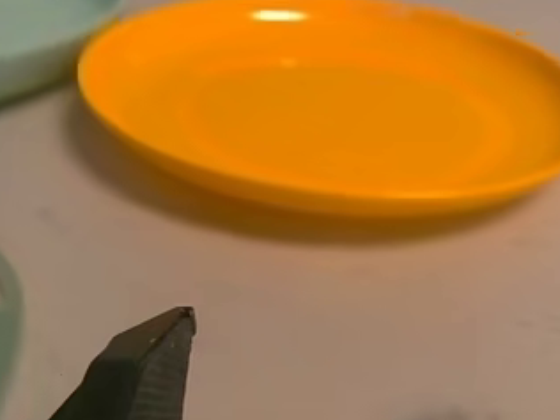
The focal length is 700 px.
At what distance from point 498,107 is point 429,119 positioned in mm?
30

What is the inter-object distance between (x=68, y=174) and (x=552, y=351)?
0.535ft

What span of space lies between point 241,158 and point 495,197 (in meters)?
0.09

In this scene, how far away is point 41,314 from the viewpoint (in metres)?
0.18

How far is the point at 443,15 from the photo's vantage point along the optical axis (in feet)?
1.06

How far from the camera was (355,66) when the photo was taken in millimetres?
313

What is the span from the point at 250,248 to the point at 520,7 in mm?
278

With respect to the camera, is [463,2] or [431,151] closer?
[431,151]

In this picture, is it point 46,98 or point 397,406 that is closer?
point 397,406

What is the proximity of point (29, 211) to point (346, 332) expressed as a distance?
0.11 m

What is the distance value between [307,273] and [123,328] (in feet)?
0.18

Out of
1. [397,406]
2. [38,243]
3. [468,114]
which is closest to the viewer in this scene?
[397,406]

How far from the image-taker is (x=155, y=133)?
0.833 feet

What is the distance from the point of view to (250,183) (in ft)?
0.67

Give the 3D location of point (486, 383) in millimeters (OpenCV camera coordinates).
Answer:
(51, 43, 167)

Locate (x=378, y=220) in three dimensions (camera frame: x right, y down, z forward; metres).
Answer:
(0.032, 0.004, 0.223)

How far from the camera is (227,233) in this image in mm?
216

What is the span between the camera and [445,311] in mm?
189

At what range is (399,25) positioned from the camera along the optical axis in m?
0.33

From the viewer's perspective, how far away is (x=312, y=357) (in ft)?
0.57

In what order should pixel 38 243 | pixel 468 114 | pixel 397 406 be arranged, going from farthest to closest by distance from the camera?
pixel 468 114
pixel 38 243
pixel 397 406

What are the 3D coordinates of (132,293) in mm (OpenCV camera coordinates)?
(-40, 23, 192)

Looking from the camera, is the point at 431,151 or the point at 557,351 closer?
the point at 557,351
